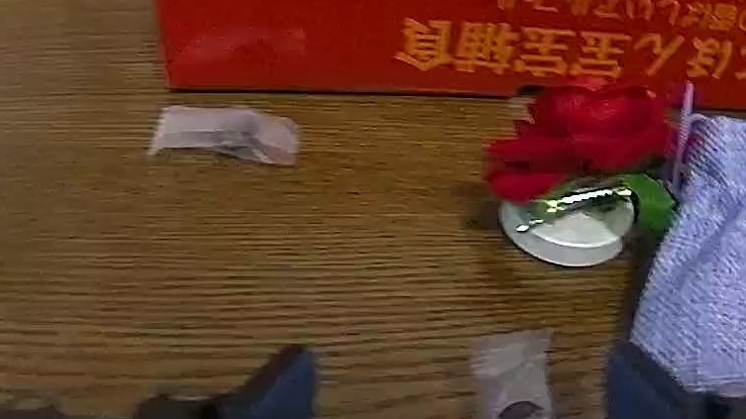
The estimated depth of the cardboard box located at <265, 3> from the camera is 24.0 centimetres.
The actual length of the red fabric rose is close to 5.2 centimetres.
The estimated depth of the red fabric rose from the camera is 19.8 centimetres.
